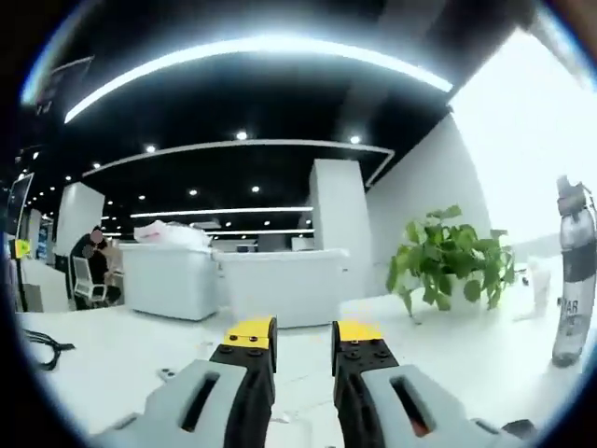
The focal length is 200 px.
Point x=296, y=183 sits 4.24 meters from the camera.
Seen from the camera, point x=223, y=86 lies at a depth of 1.77 meters.
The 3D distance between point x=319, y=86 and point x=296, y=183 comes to 2.46 meters.
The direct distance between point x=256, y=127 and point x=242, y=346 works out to 2.98 meters.
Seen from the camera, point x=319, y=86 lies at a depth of 1.95 meters.
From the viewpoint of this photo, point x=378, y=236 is 4.07 meters away.
